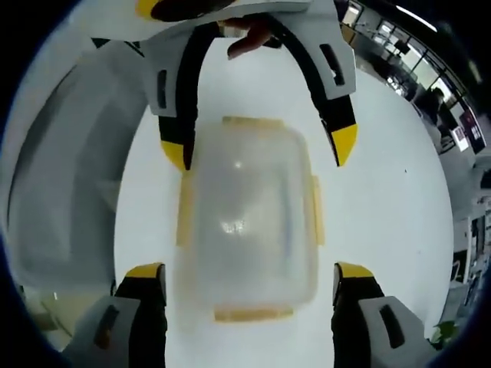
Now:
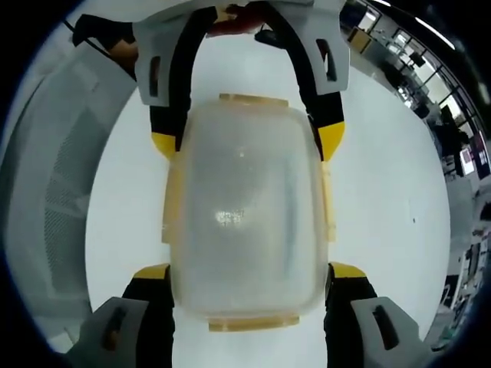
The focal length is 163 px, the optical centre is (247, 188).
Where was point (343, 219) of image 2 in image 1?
hidden
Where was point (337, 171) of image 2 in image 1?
hidden
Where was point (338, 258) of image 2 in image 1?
[345, 187]
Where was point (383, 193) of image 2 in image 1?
[371, 145]
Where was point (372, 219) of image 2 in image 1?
[365, 162]
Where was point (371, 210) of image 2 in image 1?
[363, 155]
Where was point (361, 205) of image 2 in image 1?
[354, 151]
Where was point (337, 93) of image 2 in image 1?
on the gripper
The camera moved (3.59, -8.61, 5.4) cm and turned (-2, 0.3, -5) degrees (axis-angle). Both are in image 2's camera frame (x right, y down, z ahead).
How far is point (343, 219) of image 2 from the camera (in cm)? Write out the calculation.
Same point in image 1: hidden, so can't triangulate
Depth: about 18.4 cm
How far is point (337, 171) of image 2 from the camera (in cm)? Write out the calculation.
Same point in image 1: hidden, so can't triangulate
Depth: about 20.2 cm
